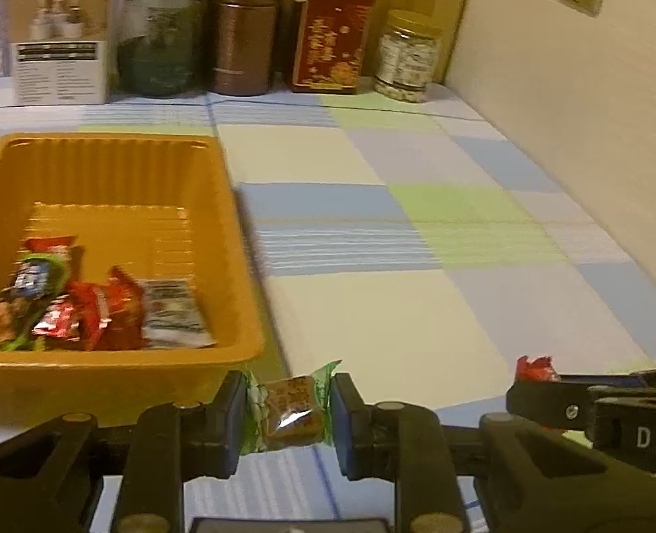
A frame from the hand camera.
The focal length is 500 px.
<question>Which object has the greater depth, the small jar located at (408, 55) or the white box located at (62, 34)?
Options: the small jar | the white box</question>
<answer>the small jar</answer>
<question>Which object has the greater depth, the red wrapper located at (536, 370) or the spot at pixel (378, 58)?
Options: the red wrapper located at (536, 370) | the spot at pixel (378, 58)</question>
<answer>the spot at pixel (378, 58)</answer>
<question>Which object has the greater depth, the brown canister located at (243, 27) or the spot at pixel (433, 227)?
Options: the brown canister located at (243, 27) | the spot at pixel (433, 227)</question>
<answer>the brown canister located at (243, 27)</answer>
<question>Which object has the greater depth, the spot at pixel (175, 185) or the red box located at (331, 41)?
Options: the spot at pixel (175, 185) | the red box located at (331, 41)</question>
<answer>the red box located at (331, 41)</answer>
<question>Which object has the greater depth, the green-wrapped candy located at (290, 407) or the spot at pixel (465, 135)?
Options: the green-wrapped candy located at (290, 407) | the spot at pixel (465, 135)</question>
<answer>the spot at pixel (465, 135)</answer>
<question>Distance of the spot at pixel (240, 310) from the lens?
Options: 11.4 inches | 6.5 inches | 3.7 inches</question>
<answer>11.4 inches</answer>
